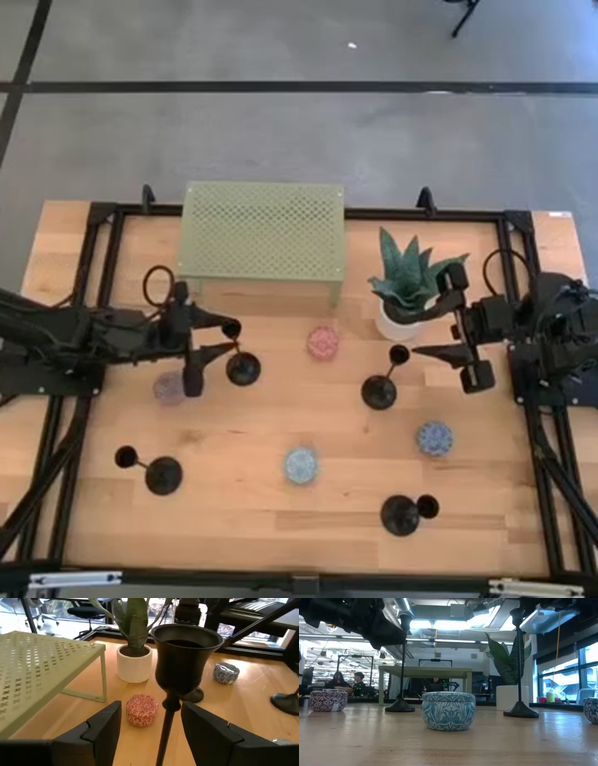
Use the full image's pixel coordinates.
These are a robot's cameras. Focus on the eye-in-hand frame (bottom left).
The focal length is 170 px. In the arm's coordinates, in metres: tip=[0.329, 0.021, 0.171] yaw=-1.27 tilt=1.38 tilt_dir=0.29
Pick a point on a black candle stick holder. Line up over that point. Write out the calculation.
Black candle stick holder: pixel (178, 670)
Going straight down, the gripper lands at: (151, 708)
Offset right in the picture ≈ 0.010 m
Offset up in the picture ≈ -0.009 m (measured in the arm's xy plane; from this camera angle, the point appears above the landing spot)
Picture right, in the arm's axes = (cos(yaw), sin(yaw)) = (cos(-1.27), sin(-1.27)) = (0.296, -0.955)
Picture up, in the arm's axes = (-sin(yaw), cos(yaw)) = (0.955, 0.296)
Move = offset right × picture right + offset up × picture up = 0.010 × (0.296, -0.955) + (-0.009) × (0.955, 0.296) = (-0.006, -0.012) m
New position = tip + move = (0.329, 0.021) + (-0.006, -0.012) = (0.323, 0.009) m
Distance to move = √((-0.006)² + (-0.012)²) = 0.013 m
Lined up before the move (within 0.02 m)? 0.013 < 0.02, so yes
